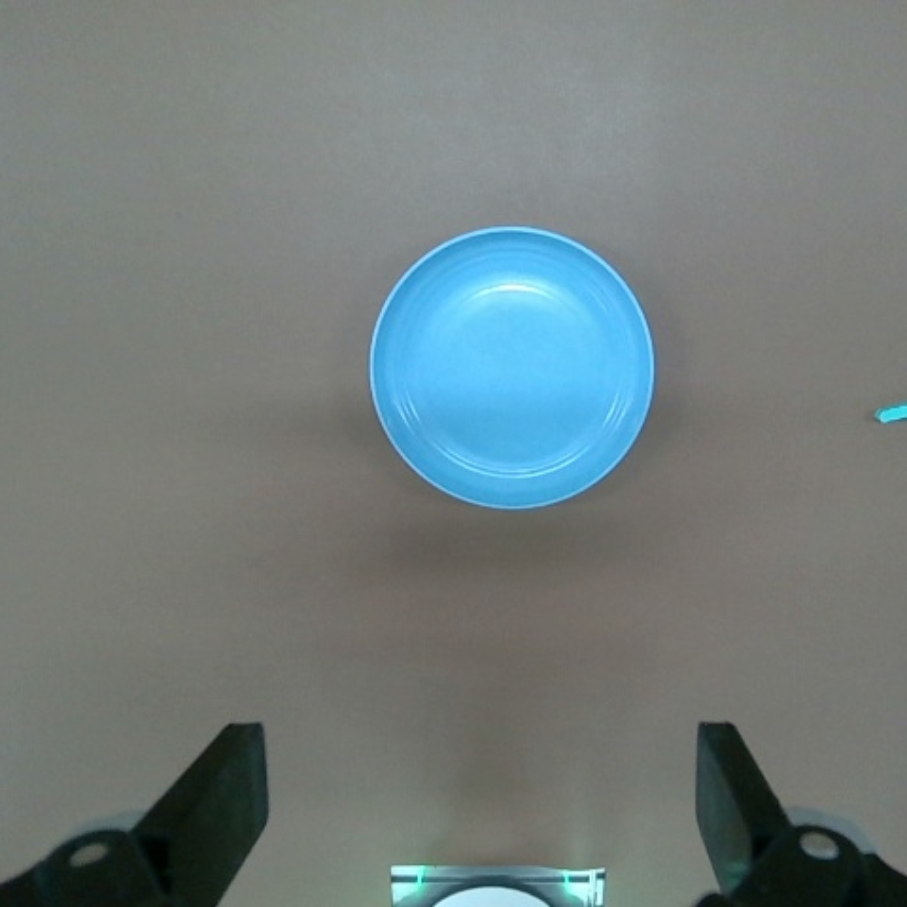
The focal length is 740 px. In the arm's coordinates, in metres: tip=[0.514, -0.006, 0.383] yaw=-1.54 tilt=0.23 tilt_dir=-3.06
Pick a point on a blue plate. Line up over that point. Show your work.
Blue plate: pixel (513, 348)
Spot straight below the gripper: (508, 383)
Error right in the image ≈ 0.005 m
Error up in the image ≈ 0.025 m
Image right, in the arm's axes = (cos(yaw), sin(yaw)) = (cos(-1.54), sin(-1.54)) = (0.031, -1.000)
Image up, in the arm's axes = (-sin(yaw), cos(yaw)) = (1.000, 0.031)
Move = error right × image right + error up × image up = 0.005 × (0.031, -1.000) + 0.025 × (1.000, 0.031) = (0.025, -0.004) m
New position = tip + move = (0.514, -0.006) + (0.025, -0.004) = (0.539, -0.010) m
Distance to move = √(0.025² + (-0.004)²) = 0.025 m
Lined up before moving (within 0.02 m)? 0.025 ≥ 0.02, so no
